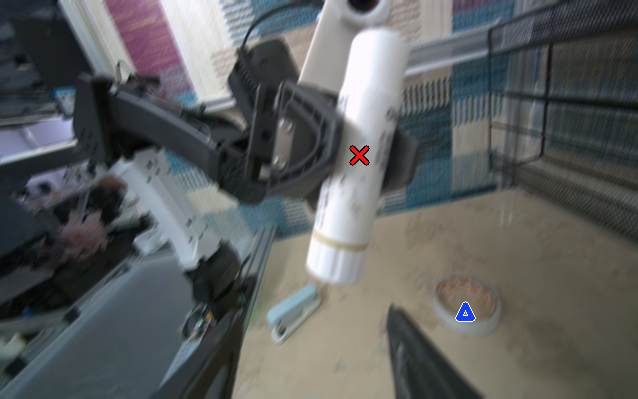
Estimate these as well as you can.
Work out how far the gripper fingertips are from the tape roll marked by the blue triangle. 14.8 inches
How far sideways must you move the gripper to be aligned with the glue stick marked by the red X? right by 0.7 inches
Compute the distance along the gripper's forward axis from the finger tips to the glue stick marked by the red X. 0.7 inches
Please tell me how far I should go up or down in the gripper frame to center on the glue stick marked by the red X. up by 2.5 inches
